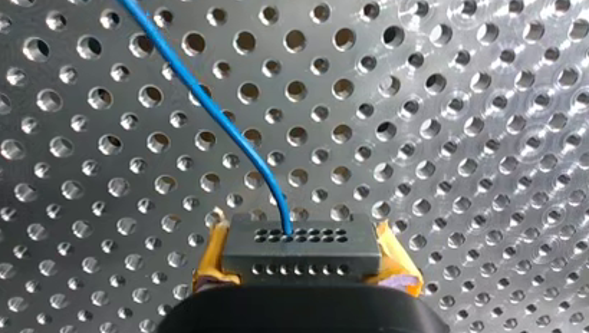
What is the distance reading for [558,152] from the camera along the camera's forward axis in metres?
0.207

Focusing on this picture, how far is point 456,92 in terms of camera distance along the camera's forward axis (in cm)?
19.1

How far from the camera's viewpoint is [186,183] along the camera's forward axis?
0.196 m

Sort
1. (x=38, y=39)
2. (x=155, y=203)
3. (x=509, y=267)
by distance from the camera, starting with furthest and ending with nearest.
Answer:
(x=509, y=267) → (x=155, y=203) → (x=38, y=39)

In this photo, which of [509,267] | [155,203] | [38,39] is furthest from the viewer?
[509,267]

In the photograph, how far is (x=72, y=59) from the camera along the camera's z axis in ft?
0.560

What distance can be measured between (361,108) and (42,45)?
5.28 inches

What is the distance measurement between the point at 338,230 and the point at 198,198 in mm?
96

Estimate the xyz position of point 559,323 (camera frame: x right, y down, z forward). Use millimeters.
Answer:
(155, 92, 252)

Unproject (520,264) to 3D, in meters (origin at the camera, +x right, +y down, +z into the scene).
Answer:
(0.123, 0.053, 0.235)

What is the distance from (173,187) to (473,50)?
0.144 metres

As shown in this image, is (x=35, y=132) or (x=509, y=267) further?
(x=509, y=267)

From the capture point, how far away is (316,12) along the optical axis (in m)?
0.175

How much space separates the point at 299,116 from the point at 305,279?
9.2cm

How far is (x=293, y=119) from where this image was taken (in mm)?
189

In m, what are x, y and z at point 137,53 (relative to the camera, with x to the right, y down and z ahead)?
(-0.062, -0.045, 0.173)

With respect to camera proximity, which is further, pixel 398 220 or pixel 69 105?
pixel 398 220

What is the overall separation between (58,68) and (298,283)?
0.131 meters

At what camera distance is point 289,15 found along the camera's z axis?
17.2 cm

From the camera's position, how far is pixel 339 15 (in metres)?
0.174

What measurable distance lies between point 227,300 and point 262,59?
0.394ft

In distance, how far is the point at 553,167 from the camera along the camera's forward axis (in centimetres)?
21.1
